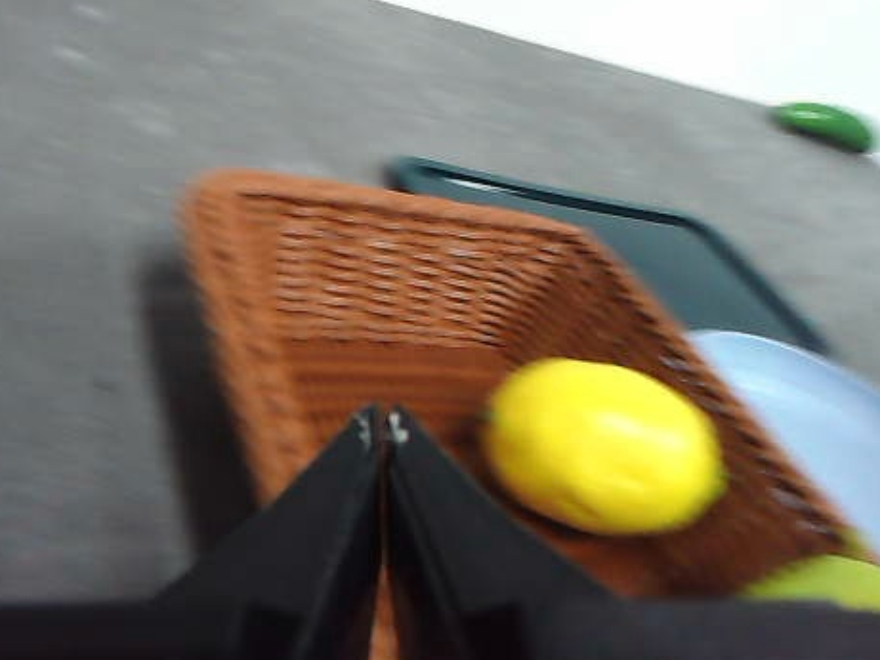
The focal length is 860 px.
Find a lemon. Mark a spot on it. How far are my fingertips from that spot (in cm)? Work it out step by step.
Where the fingertips would meet: at (382, 435), depth ≈ 13.3 cm
Lemon: at (594, 445), depth ≈ 27.0 cm
Forward = object depth - fingertip depth = 27.0 - 13.3 = 13.7 cm
Right of the fingertips ≈ 6.6 cm
Down from the fingertips ≈ 3.1 cm
Total distance = √(forward² + right² + down²) = √(13.7² + 6.6² + 3.1²) = 15.5 cm
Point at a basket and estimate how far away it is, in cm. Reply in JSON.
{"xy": [350, 296], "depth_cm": 34.4}
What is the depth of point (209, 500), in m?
0.269
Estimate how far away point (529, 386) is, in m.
0.289
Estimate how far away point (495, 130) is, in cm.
64.8
